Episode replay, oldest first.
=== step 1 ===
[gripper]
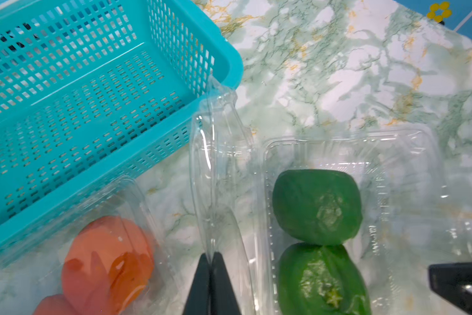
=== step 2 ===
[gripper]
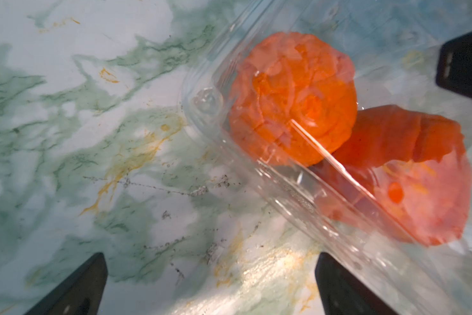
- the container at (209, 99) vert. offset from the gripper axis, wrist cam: 4.7 cm up.
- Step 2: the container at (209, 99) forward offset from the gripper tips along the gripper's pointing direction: 8.2 cm.
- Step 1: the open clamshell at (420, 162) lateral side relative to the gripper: Right.
